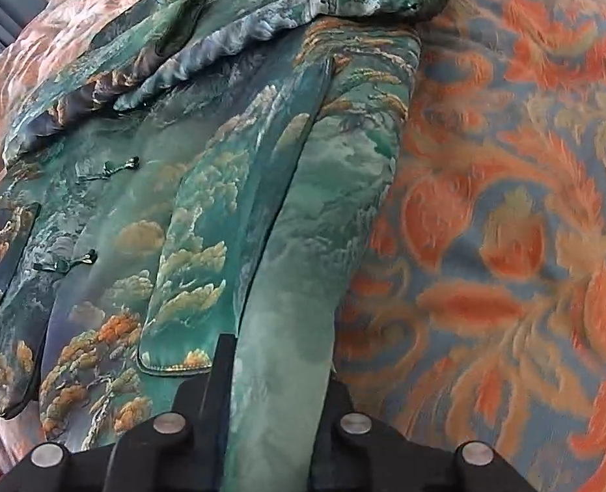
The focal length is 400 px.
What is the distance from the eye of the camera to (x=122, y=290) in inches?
8.83

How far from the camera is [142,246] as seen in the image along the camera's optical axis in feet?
0.774

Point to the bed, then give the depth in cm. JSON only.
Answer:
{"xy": [593, 180], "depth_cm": 18.5}

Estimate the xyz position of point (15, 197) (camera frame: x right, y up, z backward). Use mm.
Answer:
(-321, 54, -363)

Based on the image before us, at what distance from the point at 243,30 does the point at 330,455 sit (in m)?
0.305

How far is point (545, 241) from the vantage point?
0.184 meters

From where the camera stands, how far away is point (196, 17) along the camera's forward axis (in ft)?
1.163

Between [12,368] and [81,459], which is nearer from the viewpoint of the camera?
[81,459]

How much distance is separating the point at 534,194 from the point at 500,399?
11.3cm

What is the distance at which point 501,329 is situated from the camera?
0.167 m

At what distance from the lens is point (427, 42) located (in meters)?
0.265

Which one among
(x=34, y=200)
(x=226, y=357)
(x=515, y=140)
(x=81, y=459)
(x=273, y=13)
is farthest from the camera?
(x=34, y=200)

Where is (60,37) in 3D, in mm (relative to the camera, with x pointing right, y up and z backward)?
(-578, 513, -745)

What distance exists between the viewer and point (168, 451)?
69mm

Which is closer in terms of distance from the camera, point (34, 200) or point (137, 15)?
point (34, 200)

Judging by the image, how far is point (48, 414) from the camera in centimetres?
19.7

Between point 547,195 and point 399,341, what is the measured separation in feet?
0.388

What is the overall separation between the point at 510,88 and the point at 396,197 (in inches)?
4.99
